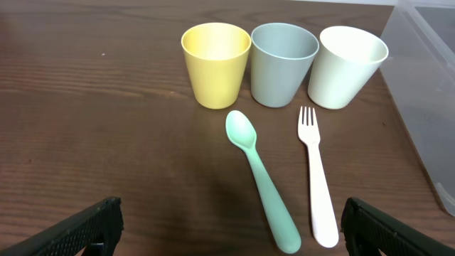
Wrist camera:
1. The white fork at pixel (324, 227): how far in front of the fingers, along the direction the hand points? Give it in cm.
7.3
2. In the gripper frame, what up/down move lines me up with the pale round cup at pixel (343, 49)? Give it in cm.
up by 3.3
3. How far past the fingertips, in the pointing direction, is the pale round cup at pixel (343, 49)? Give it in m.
0.240
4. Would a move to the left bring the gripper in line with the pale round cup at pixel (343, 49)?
No
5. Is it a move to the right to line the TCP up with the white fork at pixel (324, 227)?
Yes
